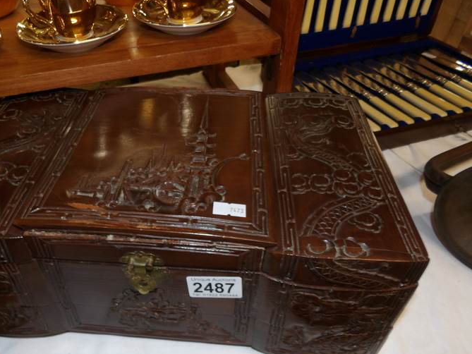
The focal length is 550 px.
What's the actual width across the brass clasp in cm? Roughly is fine. Answer in JSON.
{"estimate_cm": 3}
How much is the width of the bone handled knife at (427, 84) in cm? Roughly is fine. Answer in JSON.
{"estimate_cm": 2}
What's your best estimate of how long the gold lustre saucer at (62, 44) is in cm? Roughly is fine. Answer in JSON.
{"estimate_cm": 11}
Which sits in front relative to the camera, the bone handled knife at (427, 84) or the gold lustre saucer at (62, 44)? Answer in JSON.
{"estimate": "gold lustre saucer"}
